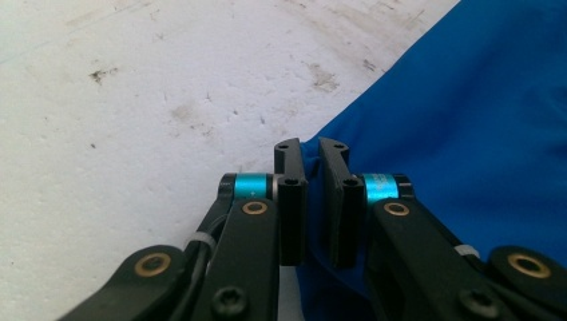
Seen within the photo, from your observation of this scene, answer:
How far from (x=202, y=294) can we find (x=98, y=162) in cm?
10.0

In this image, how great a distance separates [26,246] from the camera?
10.3cm

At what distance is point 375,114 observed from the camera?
13.5 cm

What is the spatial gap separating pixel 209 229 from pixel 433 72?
13.9 centimetres

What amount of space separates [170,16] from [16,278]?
15.2 centimetres

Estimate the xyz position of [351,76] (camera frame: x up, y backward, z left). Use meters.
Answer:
(0.047, -0.161, -0.037)

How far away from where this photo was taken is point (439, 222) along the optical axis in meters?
0.07

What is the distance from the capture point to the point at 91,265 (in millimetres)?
102

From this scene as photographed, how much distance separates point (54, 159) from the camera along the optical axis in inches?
4.77

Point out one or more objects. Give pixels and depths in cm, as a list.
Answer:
- bright blue cloth (468, 134): 14.0 cm
- stained white mat (134, 100): 14.0 cm

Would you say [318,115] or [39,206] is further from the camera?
[318,115]

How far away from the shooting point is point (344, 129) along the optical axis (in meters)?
0.13

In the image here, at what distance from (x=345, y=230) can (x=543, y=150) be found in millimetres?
122

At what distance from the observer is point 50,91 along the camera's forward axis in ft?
0.46

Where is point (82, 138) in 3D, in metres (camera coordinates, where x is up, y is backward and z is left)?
(0.010, -0.128, 0.089)

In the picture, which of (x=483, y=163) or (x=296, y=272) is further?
(x=483, y=163)

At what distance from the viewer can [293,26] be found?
18.1 cm

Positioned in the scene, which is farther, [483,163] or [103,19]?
[103,19]
